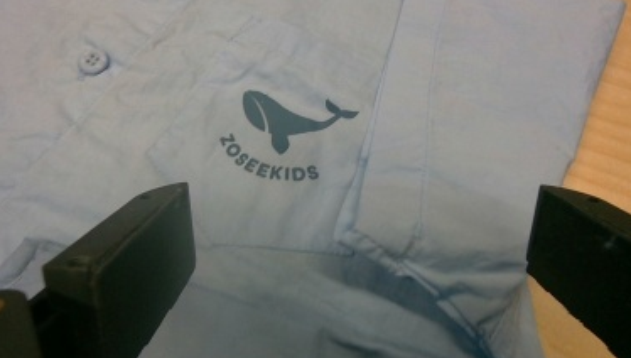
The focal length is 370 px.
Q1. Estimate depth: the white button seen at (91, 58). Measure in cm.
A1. 14.3 cm

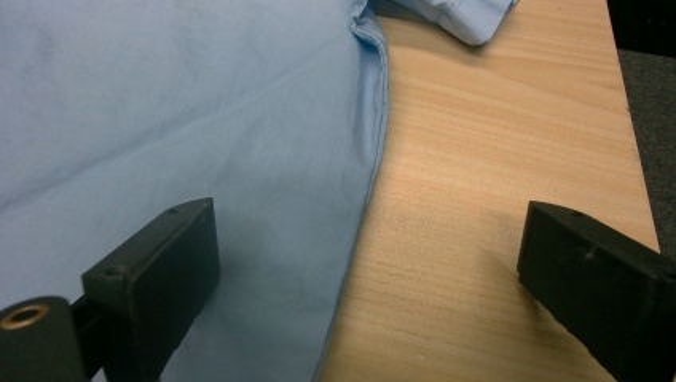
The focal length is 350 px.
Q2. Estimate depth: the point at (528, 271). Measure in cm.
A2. 9.0 cm

